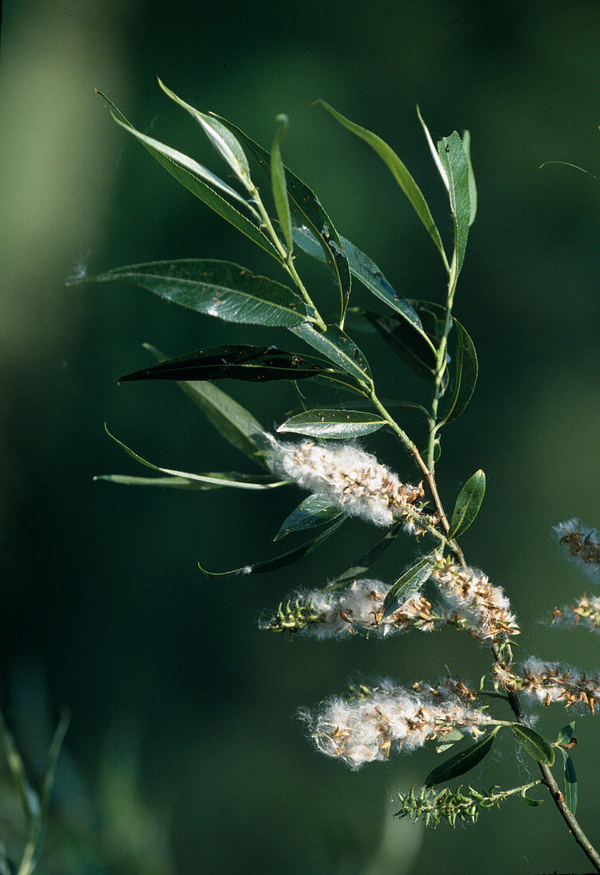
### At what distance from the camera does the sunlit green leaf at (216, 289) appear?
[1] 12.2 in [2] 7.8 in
2

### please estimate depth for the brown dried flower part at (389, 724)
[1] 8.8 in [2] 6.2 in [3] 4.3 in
1

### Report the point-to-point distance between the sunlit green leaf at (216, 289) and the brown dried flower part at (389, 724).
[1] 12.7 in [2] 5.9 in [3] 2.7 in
2

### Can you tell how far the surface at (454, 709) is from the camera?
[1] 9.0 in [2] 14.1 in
1

